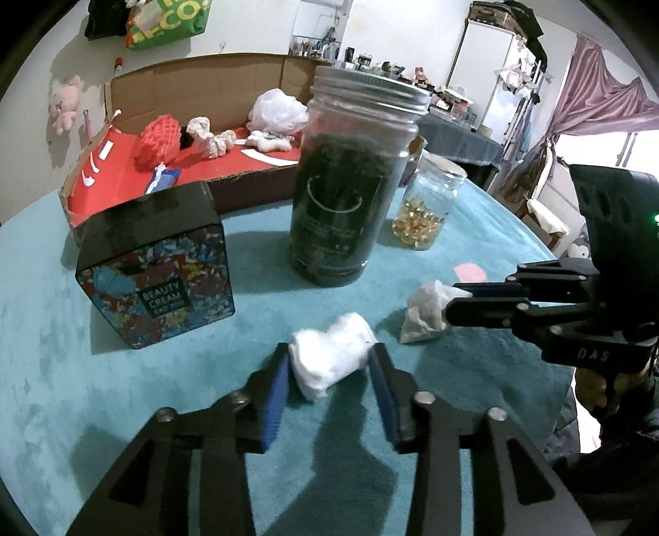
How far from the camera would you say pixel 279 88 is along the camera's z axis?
0.325 m

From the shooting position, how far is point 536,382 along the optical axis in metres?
0.140

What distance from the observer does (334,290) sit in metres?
0.163

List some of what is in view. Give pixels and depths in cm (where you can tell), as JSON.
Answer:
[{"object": "white wad", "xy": [330, 359], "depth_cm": 10.4}, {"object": "cardboard box", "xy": [198, 87], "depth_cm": 25.0}, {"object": "blue table cover", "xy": [103, 371]}, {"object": "tall jar", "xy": [350, 182], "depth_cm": 11.1}]

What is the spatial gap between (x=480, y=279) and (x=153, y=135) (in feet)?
1.238

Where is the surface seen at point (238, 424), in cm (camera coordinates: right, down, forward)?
(-2.8, 4.3, 6.6)

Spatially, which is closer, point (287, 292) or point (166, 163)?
point (287, 292)

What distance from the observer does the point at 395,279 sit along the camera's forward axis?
0.595 ft

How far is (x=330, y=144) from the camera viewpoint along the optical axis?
3.99 inches

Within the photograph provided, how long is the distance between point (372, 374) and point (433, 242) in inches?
5.95

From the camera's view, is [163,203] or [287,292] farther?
[287,292]

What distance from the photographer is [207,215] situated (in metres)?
0.090

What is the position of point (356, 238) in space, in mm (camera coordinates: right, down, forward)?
(14, -26, 137)

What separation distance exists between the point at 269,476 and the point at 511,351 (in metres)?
0.186

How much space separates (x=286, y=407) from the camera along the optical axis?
0.110 meters

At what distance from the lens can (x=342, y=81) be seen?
0.255 ft

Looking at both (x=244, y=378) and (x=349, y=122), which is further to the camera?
(x=244, y=378)

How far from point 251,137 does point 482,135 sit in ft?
5.091
